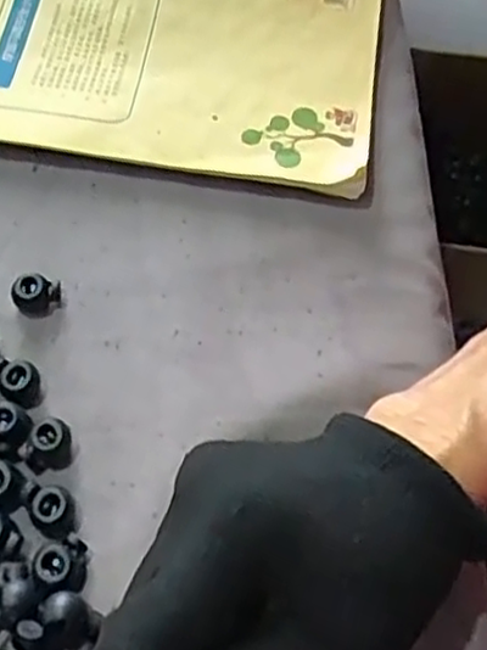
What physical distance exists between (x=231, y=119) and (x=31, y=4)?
0.121 m

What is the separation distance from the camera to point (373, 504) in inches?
9.44

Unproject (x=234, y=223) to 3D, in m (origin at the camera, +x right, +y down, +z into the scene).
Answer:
(-0.004, -0.044, 0.353)

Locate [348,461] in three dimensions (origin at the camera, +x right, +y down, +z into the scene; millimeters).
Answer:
(30, 39, 250)

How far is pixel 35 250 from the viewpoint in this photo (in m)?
0.341

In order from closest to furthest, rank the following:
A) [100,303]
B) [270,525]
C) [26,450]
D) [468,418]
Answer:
[270,525], [468,418], [26,450], [100,303]

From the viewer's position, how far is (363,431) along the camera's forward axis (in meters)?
0.268

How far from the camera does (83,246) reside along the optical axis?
34.5 centimetres

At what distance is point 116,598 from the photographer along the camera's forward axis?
0.285m

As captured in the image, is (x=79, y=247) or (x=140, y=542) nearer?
(x=140, y=542)

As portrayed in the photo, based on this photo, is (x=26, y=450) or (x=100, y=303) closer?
(x=26, y=450)

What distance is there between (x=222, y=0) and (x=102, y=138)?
0.319 ft

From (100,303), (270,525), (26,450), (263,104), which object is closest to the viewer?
(270,525)

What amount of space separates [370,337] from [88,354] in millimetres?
112

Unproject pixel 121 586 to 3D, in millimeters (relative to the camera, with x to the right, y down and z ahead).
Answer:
(-41, 85, 286)

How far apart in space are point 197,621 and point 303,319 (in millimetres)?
145

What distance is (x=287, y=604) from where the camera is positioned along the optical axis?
22.5cm

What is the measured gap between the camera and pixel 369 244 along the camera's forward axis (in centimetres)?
35.1

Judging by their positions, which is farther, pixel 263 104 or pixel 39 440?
pixel 263 104

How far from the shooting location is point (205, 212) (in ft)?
1.165

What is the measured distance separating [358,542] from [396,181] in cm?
17.8

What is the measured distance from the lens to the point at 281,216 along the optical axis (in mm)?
356

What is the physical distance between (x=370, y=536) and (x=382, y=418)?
0.189 ft
